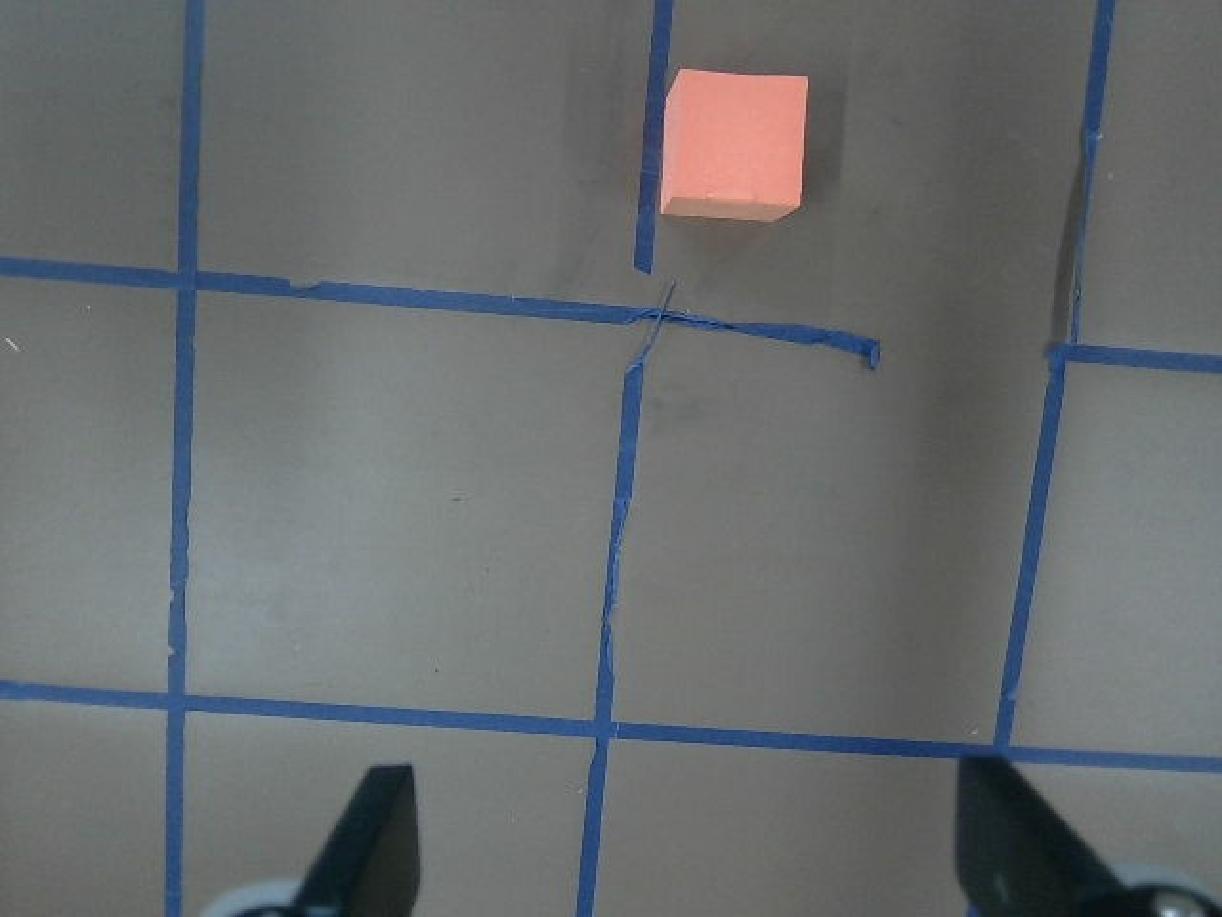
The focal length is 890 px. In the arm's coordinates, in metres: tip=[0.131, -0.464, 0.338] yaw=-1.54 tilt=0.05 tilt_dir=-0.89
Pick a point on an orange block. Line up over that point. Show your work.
Orange block: at (736, 125)
Spot straight below the gripper: (617, 519)
Gap right in the image ≈ 0.058 m
Gap up in the image ≈ 0.195 m
Image right, in the arm's axes = (cos(yaw), sin(yaw)) = (cos(-1.54), sin(-1.54)) = (0.031, -1.000)
Image up, in the arm's axes = (-sin(yaw), cos(yaw)) = (1.000, 0.031)
Move = gap right * image right + gap up * image up = 0.058 * (0.031, -1.000) + 0.195 * (1.000, 0.031) = (0.197, -0.052) m
New position = tip + move = (0.131, -0.464) + (0.197, -0.052) = (0.328, -0.516) m
Length of the move = sqrt(0.197^2 + (-0.052)^2) = 0.204 m
Lined up before moving (within 0.02 m)? 0.204 >= 0.02, so no
